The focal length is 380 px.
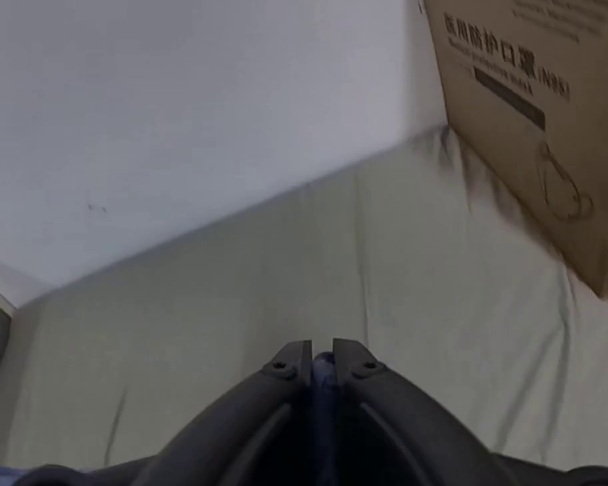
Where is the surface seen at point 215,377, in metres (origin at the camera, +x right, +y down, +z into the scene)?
(-0.158, 0.240, 0.642)

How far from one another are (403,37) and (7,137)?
96.7cm

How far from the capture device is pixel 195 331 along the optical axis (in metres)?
0.729

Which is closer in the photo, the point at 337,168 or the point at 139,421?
the point at 139,421

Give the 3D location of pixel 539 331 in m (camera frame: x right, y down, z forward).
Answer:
(0.344, 0.142, 0.483)

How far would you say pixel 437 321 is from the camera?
1.853ft

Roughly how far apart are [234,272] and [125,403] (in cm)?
35.9

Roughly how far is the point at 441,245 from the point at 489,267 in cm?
10.1

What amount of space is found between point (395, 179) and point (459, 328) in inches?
15.43

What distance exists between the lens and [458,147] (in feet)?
2.661

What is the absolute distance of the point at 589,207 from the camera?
435mm

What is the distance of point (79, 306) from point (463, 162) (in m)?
1.044

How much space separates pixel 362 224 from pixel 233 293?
0.980 feet

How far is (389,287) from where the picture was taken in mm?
641

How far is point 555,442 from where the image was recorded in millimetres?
377

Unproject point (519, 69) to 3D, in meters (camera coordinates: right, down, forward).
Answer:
(0.326, -0.254, 0.468)

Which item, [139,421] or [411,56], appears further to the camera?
[411,56]

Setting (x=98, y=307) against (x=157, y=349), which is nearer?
(x=157, y=349)

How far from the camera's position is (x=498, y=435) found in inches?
16.44

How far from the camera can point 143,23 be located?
62.1cm

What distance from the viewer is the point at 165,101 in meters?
0.743

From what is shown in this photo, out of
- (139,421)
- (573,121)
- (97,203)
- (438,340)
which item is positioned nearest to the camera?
(573,121)

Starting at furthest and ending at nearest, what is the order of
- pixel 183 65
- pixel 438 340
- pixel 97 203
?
1. pixel 97 203
2. pixel 183 65
3. pixel 438 340
